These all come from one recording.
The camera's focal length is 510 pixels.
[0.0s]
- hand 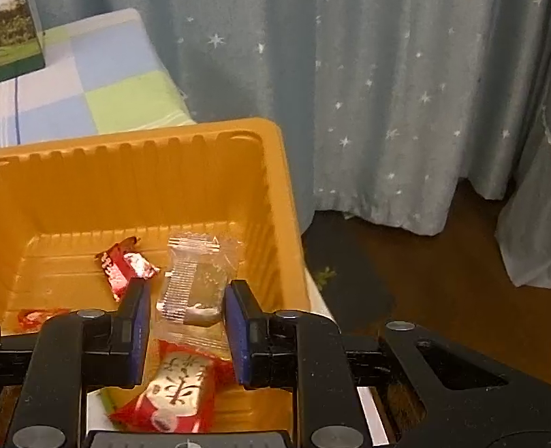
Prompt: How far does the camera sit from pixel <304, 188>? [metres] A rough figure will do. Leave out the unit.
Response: 1.3

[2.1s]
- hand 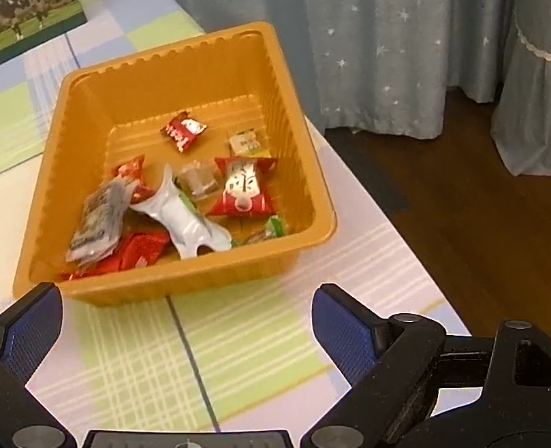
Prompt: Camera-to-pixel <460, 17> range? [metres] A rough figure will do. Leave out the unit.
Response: 1.3

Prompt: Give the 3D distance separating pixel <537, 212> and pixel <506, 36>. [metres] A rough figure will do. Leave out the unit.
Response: 0.5

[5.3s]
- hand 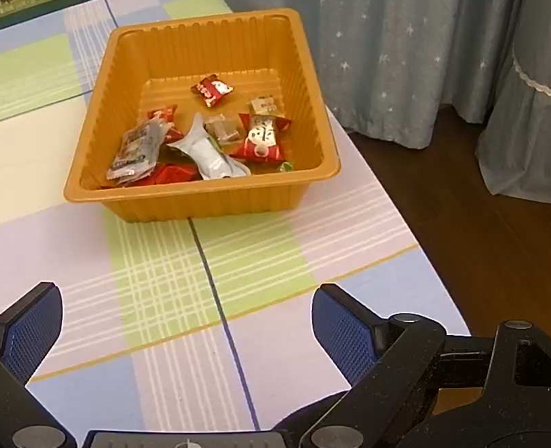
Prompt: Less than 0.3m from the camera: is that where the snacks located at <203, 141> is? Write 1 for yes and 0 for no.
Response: 0

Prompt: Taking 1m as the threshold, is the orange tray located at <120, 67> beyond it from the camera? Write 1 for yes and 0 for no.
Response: 0

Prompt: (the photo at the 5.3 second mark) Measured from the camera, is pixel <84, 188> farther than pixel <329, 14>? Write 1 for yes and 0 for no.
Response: 0

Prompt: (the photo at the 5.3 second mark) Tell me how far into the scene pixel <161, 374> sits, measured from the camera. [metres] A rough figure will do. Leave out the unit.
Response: 0.3

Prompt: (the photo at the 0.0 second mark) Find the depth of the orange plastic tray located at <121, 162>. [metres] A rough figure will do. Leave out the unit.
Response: 0.3

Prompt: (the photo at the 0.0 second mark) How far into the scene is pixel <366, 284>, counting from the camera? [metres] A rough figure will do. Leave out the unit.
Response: 1.2

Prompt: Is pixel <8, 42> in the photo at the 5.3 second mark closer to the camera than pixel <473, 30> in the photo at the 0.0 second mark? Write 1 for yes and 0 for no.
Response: 1

